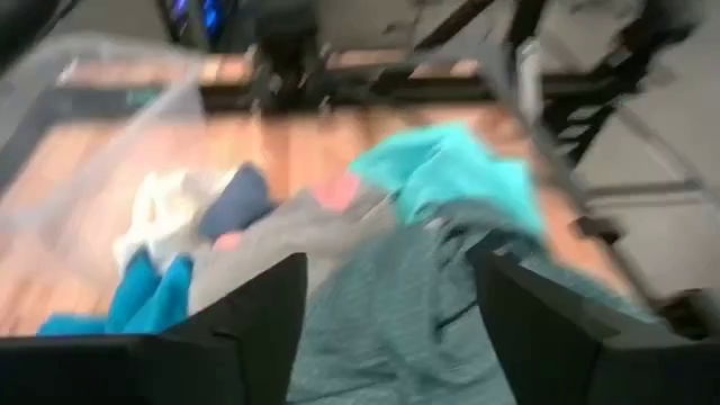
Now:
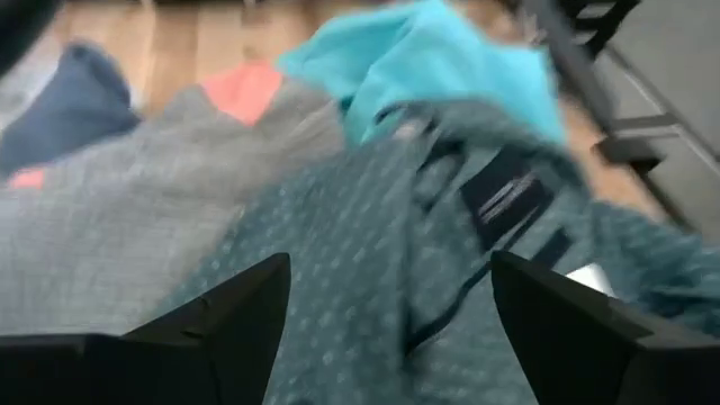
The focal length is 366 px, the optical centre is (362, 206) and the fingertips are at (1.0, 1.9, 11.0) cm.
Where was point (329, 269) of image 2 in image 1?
[391, 296]
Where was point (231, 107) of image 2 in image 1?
[329, 201]
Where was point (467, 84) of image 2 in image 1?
[474, 189]
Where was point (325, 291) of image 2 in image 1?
[393, 311]
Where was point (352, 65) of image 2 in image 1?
[400, 169]
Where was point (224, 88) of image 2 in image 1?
[324, 190]
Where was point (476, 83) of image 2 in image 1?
[480, 189]
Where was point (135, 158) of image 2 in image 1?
[282, 231]
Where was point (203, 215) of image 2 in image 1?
[320, 264]
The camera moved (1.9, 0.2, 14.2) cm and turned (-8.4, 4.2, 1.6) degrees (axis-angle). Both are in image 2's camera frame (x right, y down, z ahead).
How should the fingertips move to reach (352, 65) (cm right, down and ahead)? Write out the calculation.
In image 1: (400, 169)
Lens distortion: small
Without the rotation = (400, 169) rotated by (8.4, -4.2, -1.6) degrees = (372, 113)
Shift in y = 113 − 65 = 48 px
Pixels from centre = 113 − 206 = -93 px
Depth = (focal length × move down − pixels from centre × move ahead) ÷ shift = (366 × 0.2 − (-93) × 14.2) ÷ 48 = (73.2 − (-1320.6)) ÷ 48 = 1393.8 ÷ 48 = 29.0 cm
Right of the camera = (x − centre x) × depth ÷ focal length = (352 − 362) × 29.0 ÷ 366 = -0.8 cm
Down from the camera = (y − centre y) × depth ÷ focal length = (65 − 206) × 29.0 ÷ 366 = -11.2 cm
Offset = (right, down, depth) − fingertips = (-0.8, -11.2, 29.0) − (1.0, 1.9, 11.0) = (-1.8, -13.1, 18.0) cm
If I closed now, would that point be between the fingertips? no
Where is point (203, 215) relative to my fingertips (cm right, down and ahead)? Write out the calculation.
In image 1: (320, 264)
Lens distortion: small
Without the rotation = (320, 264) rotated by (8.4, -4.2, -1.6) degrees = (294, 212)
Shift in x = 294 − 203 = 91 px
Pixels from centre = 294 − 362 = -68 px
Depth = (focal length × move right − pixels from centre × move ahead) ÷ shift = (366 × 1.9 − (-68) × 14.2) ÷ 91 = (695.4 − (-965.6)) ÷ 91 = 1661 ÷ 91 = 18.3 cm
Right of the camera = (x − centre x) × depth ÷ focal length = (203 − 362) × 18.3 ÷ 366 = -8.0 cm
Down from the camera = (y − centre y) × depth ÷ focal length = (215 − 206) × 18.3 ÷ 366 = 0.5 cm
Offset = (right, down, depth) − fingertips = (-8.0, 0.5, 18.3) − (1.0, 1.9, 11.0) = (-9.0, -1.4, 7.3) cm
If I closed now, would that point be between the fingertips? no
